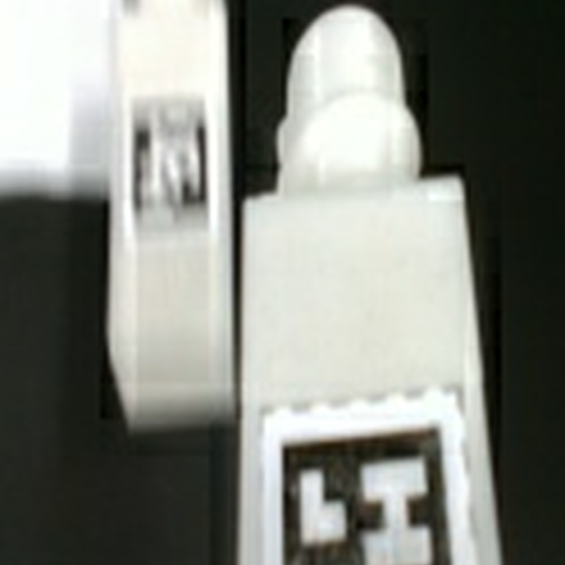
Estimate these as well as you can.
What is the distance between the camera and the surface at (116,289)?
Answer:
18.7 cm.
Determine whether the surface at (56,271) is located at a distance greater than 43 cm from the camera. (yes/no)
Answer:
No.
How far does the surface at (52,107) lie from the point of view of this shot?
Answer:
22.7 cm.
